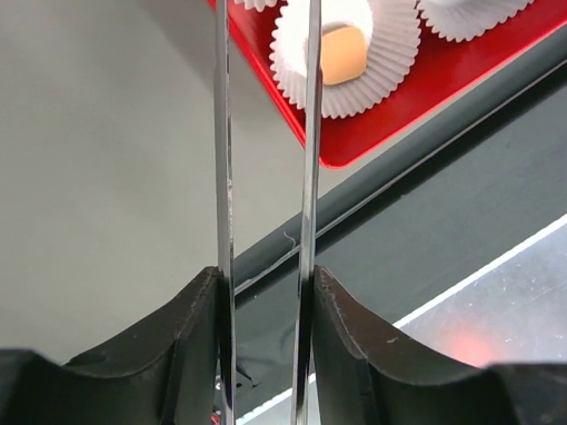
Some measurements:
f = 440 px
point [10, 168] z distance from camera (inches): 8.8
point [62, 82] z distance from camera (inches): 8.2
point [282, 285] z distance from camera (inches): 12.9
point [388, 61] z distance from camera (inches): 8.9
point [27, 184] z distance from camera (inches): 9.1
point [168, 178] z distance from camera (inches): 10.0
